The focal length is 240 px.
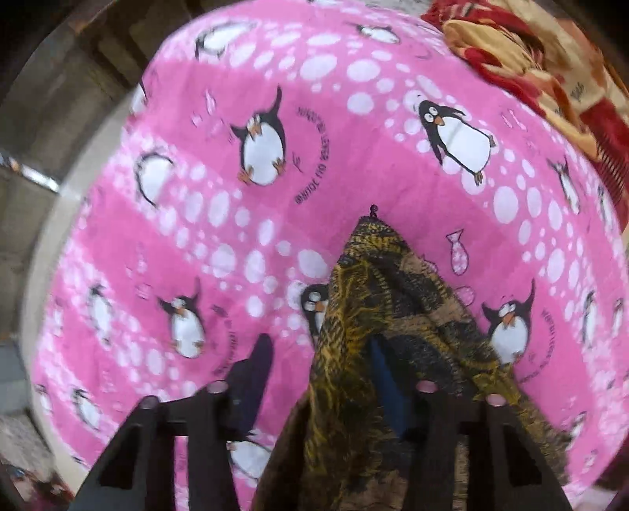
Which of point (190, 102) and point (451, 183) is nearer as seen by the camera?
point (451, 183)

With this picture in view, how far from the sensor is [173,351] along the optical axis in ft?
0.51

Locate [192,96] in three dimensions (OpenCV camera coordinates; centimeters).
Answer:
(-9.7, -14.3, 13.8)

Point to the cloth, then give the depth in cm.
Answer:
(377, 315), 11.5 cm

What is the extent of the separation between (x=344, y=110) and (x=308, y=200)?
0.06 meters

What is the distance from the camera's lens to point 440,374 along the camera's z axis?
10.9cm

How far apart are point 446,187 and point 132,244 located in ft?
0.73

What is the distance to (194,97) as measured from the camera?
138mm

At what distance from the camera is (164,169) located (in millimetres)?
154

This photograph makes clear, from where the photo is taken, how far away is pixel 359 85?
0.347 ft

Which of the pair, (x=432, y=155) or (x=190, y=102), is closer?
(x=432, y=155)

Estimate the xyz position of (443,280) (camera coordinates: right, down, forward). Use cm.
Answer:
(6.9, 0.3, 11.5)

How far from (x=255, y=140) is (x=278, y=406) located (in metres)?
0.17

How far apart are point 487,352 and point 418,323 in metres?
0.05

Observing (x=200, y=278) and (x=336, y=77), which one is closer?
(x=336, y=77)

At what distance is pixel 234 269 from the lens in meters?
0.15

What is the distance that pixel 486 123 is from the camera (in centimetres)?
9.8

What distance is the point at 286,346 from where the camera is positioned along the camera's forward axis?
0.476 feet
